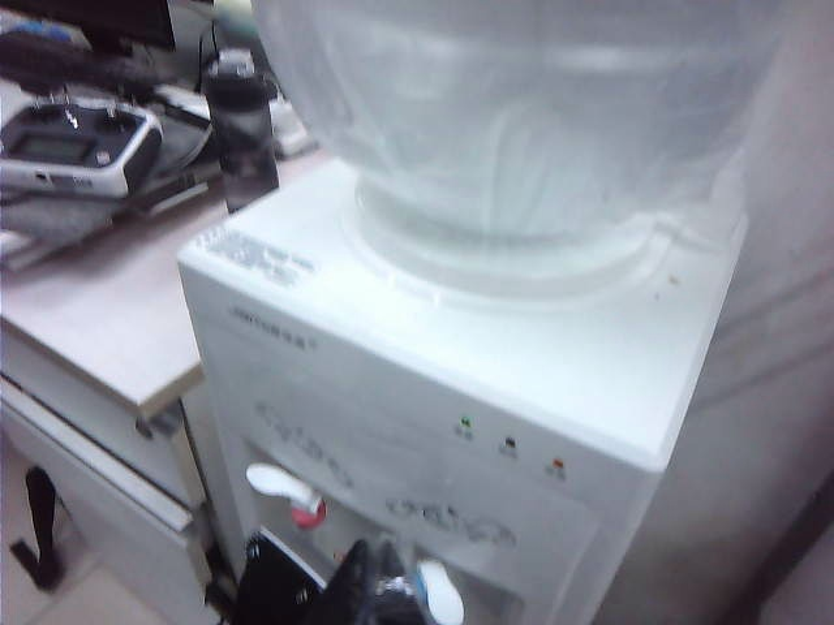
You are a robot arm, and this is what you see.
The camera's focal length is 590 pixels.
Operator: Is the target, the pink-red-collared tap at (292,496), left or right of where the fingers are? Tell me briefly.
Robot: From what I can see, left.
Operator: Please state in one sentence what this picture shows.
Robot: The picture shows a white water dispenser with a large translucent bottle on top, standing beside a desk that holds various items.
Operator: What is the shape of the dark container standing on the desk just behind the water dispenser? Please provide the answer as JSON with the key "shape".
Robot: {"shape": "cylindrical"}
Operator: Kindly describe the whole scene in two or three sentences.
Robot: A white water dispenser with two tap levers and a row of small indicator lights stands in front of a pale wall, with a large translucent bottle mounted on top. To its left is a light-coloured desk holding a dark cylindrical container, a device resembling a remote controller and other equipment. Dark parts, probably belonging to the gripper, are visible at the bottom edge of the slightly blurred image.
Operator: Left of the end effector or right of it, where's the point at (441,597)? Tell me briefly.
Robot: Right.
